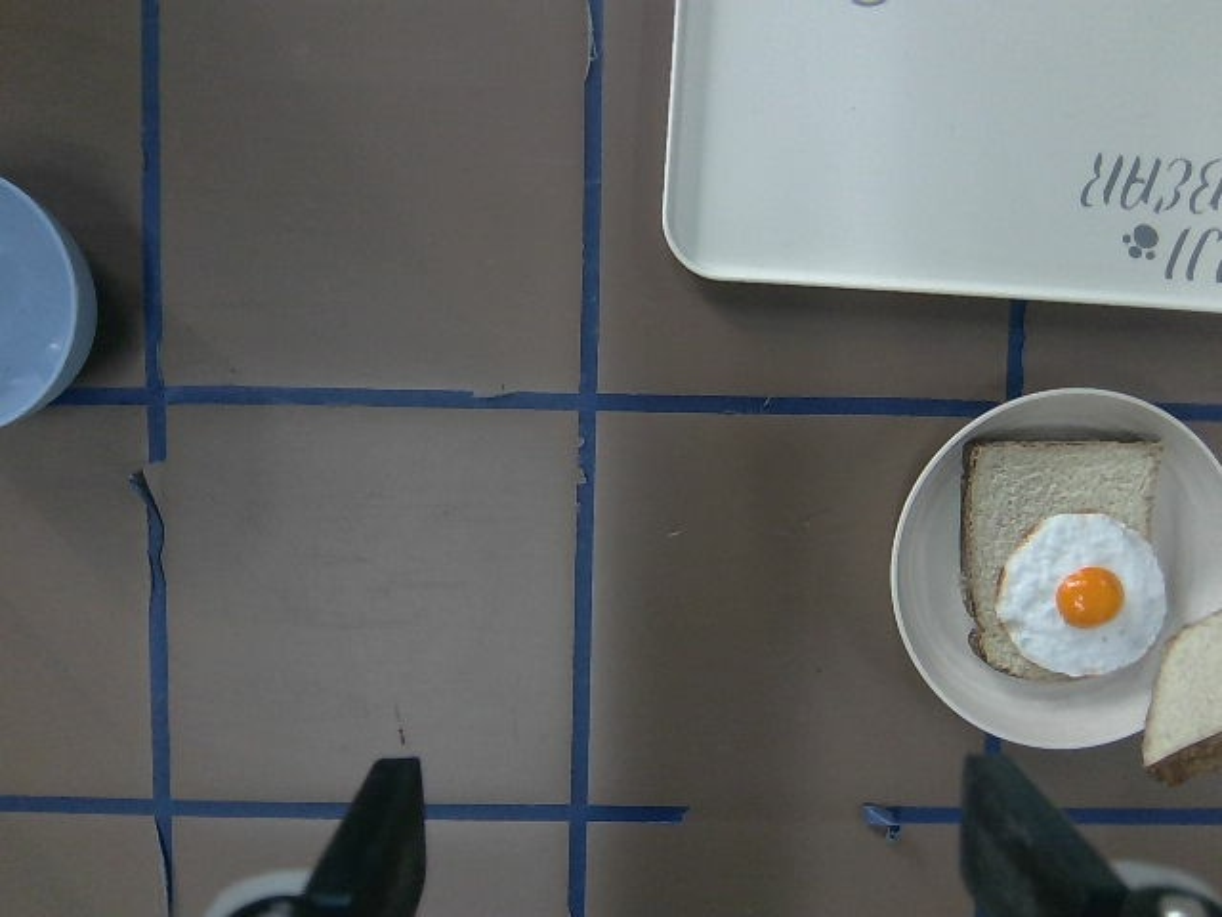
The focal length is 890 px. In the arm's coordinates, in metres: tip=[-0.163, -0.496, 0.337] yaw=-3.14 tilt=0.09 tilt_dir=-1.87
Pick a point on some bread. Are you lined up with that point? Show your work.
Bread: at (1020, 482)
Spot straight below the gripper: (628, 545)
Offset right in the image ≈ 0.213 m
Offset up in the image ≈ 0.034 m
Image right, in the arm's axes = (cos(yaw), sin(yaw)) = (cos(-3.14), sin(-3.14)) = (-1.000, -0.002)
Image up, in the arm's axes = (-sin(yaw), cos(yaw)) = (0.002, -1.000)
Move = offset right × image right + offset up × image up = 0.213 × (-1.000, -0.002) + 0.034 × (0.002, -1.000) = (-0.213, -0.034) m
Target = tip + move = (-0.163, -0.496) + (-0.213, -0.034) = (-0.376, -0.530) m
Length of the move = √((-0.213)² + (-0.034)²) = 0.216 m
Lined up (within 0.02 m)? 0.216 ≥ 0.02, so no
